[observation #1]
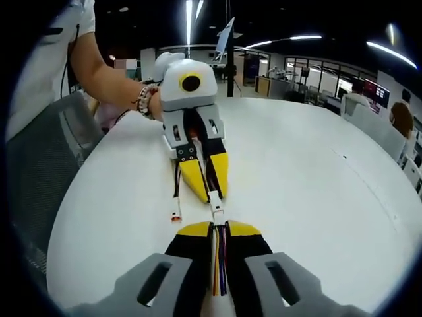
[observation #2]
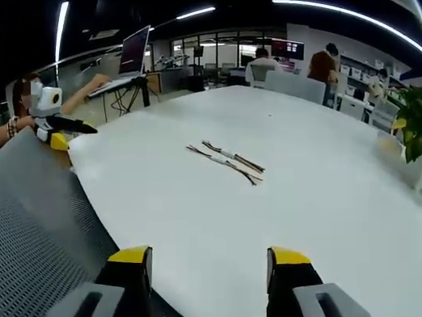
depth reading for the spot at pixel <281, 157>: 34.9cm.
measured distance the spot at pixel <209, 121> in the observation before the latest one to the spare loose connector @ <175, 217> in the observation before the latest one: 12.7cm.
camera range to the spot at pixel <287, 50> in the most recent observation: 252.3cm.
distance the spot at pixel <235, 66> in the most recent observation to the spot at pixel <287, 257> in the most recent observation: 588.1cm.
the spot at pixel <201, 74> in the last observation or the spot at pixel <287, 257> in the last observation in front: The spot at pixel <287, 257> in the last observation.
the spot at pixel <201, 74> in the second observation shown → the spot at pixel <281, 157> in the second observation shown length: 558.4cm.
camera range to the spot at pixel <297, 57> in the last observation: 248.3cm.
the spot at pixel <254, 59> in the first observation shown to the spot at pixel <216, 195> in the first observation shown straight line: 691.5cm.
